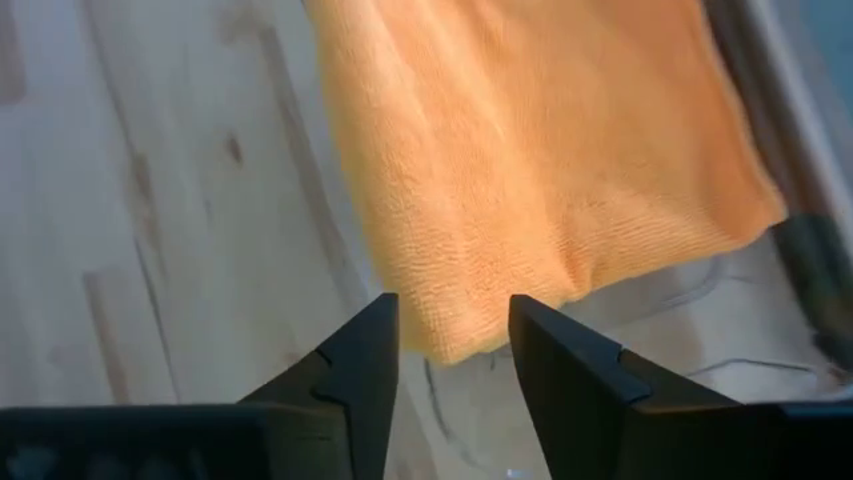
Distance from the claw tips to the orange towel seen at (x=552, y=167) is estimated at 113 mm.
